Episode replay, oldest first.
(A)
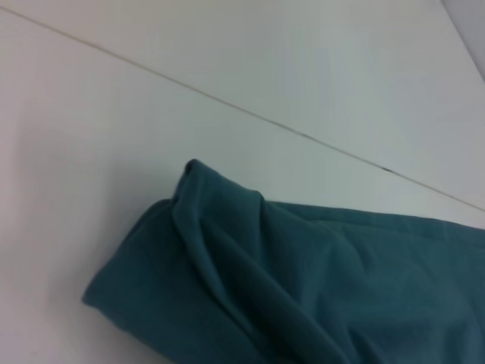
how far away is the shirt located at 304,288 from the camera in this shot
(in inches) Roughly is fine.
11
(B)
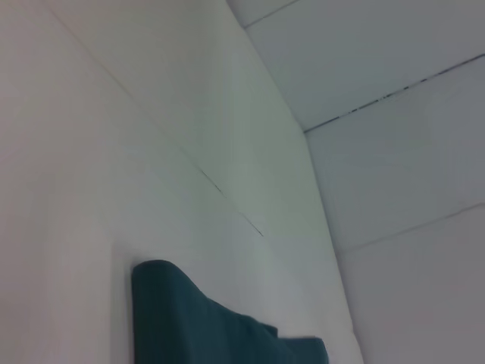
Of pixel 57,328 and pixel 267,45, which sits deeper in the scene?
pixel 267,45
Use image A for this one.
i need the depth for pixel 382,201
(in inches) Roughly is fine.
16
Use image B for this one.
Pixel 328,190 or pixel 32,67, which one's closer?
pixel 32,67
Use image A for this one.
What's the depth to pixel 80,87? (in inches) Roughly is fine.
10
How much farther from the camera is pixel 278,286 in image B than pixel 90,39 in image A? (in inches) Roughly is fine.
13
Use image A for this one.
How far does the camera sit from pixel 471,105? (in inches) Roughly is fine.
30
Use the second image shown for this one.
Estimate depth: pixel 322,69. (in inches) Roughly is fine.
45
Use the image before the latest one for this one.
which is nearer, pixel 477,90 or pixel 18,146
pixel 18,146
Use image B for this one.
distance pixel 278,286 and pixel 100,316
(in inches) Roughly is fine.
14
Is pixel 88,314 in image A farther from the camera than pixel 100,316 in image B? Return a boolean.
False
